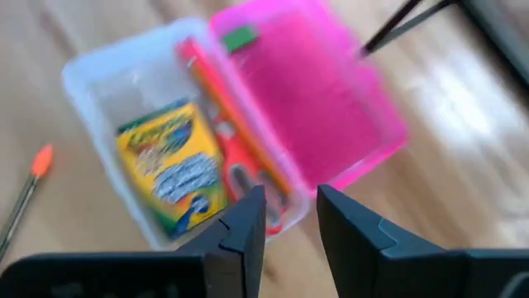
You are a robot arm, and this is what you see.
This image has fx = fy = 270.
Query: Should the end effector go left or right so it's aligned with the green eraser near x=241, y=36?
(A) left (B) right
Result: A
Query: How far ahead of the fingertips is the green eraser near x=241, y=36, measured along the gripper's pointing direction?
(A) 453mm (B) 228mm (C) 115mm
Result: B
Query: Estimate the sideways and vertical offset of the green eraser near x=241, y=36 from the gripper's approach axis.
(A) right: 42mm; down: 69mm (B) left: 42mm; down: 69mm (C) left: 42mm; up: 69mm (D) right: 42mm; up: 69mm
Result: C
